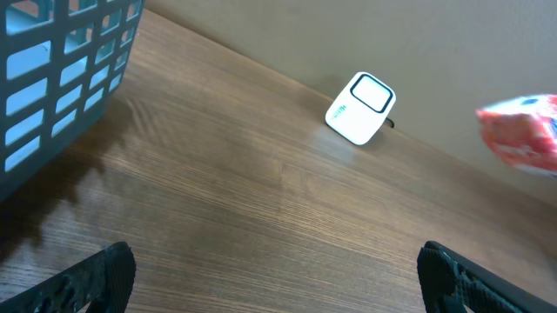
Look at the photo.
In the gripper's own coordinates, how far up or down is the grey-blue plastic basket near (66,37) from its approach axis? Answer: Up 64 mm.
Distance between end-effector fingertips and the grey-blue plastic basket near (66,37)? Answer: 162 mm.
